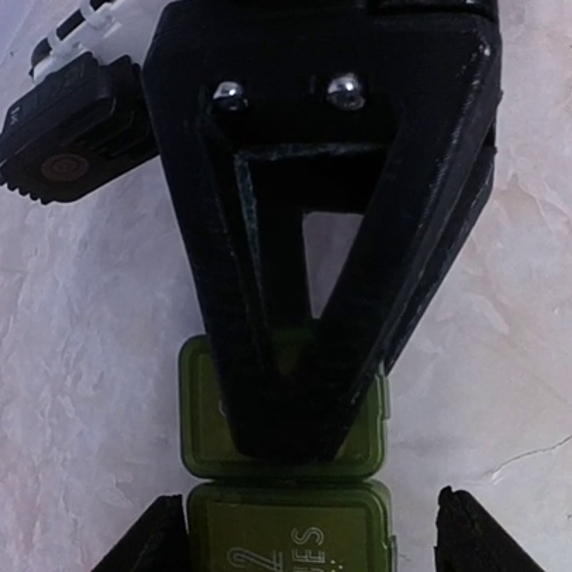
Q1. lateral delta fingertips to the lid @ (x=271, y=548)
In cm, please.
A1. 0.8 to the left

